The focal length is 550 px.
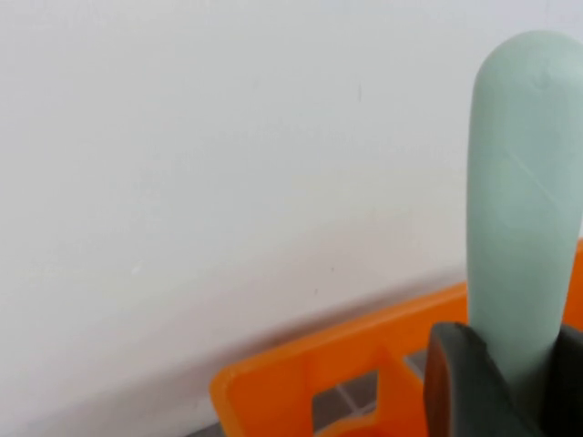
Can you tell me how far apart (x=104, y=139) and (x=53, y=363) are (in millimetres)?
117

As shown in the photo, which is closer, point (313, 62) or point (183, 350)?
point (313, 62)

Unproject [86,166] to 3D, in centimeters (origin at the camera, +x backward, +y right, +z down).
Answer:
(-22.6, -8.2, -2.5)

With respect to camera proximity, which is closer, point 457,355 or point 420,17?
point 457,355

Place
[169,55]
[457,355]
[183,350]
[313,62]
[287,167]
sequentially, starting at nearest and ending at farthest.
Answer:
[457,355] → [169,55] → [313,62] → [287,167] → [183,350]

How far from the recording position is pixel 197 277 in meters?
0.281

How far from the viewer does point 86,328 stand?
265mm

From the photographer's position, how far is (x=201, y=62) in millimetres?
226

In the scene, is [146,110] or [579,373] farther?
[146,110]

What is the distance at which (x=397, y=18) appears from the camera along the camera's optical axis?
0.845 ft

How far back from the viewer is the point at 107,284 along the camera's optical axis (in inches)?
10.16

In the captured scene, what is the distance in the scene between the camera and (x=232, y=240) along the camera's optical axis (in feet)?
0.917

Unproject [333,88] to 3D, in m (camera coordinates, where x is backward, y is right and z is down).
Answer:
(-0.262, 0.022, -0.065)

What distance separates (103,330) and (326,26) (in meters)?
0.178

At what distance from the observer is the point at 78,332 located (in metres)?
0.265

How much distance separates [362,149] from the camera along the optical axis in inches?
11.35

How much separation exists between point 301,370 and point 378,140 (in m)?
0.140

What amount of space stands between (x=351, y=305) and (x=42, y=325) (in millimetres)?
179

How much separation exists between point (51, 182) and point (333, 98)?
132 mm

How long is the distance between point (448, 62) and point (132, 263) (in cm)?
18.8

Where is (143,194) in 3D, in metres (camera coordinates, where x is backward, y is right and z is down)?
(-0.244, -0.064, -0.014)

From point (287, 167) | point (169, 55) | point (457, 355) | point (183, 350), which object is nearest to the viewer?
point (457, 355)

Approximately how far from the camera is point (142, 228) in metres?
0.252
